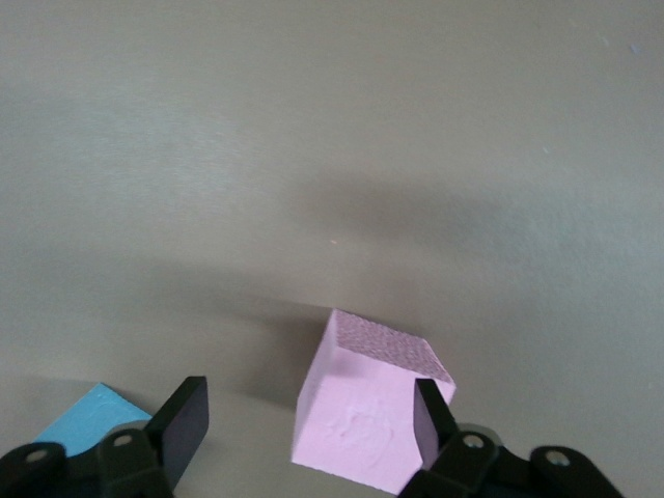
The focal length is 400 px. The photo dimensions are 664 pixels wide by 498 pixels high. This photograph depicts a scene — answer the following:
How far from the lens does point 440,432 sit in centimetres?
11.6

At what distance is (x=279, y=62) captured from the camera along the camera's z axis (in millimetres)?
218

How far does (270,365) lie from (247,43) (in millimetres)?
185

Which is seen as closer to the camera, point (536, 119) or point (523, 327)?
point (536, 119)

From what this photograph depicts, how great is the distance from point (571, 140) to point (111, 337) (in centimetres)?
29.4

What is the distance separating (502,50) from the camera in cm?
21.9

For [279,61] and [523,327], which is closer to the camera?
[279,61]

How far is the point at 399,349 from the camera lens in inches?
8.27

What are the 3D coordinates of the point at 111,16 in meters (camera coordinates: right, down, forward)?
(-0.119, -0.126, 0.212)

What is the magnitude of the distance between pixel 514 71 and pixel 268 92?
0.448ft

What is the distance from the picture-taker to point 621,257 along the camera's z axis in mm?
240

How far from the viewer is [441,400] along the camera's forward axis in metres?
0.133

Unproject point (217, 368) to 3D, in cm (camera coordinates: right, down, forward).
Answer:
(-7.2, 7.1, 24.6)

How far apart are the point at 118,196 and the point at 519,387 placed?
268 millimetres

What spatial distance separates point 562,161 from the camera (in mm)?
229

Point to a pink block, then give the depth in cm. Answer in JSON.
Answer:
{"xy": [365, 416], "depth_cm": 18.8}

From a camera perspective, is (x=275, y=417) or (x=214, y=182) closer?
(x=214, y=182)

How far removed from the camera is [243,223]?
0.232 m
